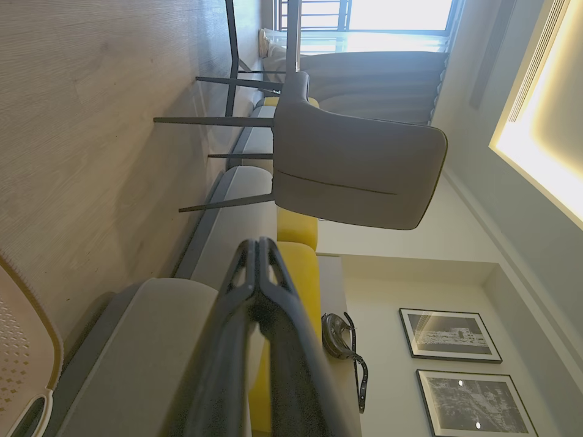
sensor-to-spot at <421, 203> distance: 3.4ft.
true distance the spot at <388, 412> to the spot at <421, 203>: 5.9ft.
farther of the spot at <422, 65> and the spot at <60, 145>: The spot at <422, 65>.
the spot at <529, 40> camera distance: 8.7ft.
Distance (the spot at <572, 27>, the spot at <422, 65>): 4.6ft.
